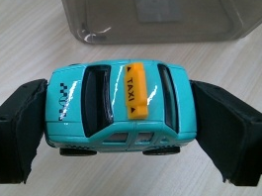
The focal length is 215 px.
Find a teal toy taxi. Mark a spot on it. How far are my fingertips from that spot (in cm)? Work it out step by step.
Where the fingertips would meet: pixel (118, 98), depth: about 11.4 cm
Teal toy taxi: pixel (118, 107), depth: about 7.7 cm
Forward = object depth - fingertip depth = 7.7 - 11.4 = -3.7 cm
Right of the fingertips: about -0.3 cm
Down from the fingertips: about 0.1 cm
Total distance = sqrt(forward^2 + right^2 + down^2) = sqrt((-3.7)^2 + (-0.3)^2 + 0.1^2) = 3.7 cm
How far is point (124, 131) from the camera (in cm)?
7.6
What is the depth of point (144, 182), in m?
0.174
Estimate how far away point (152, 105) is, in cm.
7.8
